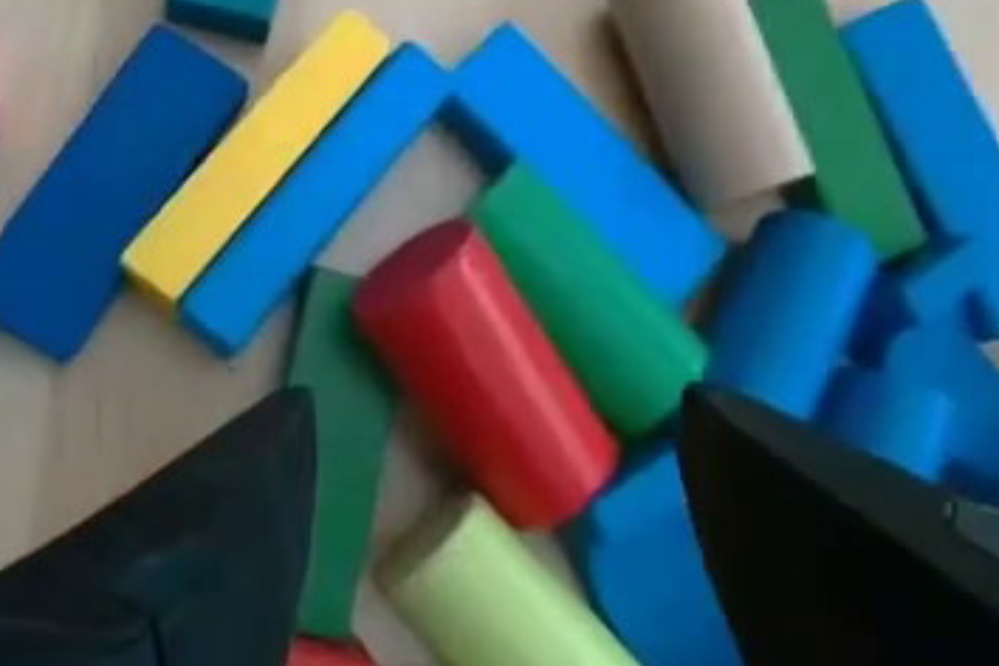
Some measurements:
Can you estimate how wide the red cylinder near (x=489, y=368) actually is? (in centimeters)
2.9 cm
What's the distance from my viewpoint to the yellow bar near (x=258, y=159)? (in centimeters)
18.9 cm
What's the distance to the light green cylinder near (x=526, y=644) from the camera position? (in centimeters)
17.9 cm
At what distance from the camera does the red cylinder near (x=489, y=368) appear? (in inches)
7.0 in
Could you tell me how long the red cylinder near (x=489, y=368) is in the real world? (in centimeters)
6.4 cm
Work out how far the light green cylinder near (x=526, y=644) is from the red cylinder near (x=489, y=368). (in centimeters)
5.5 cm
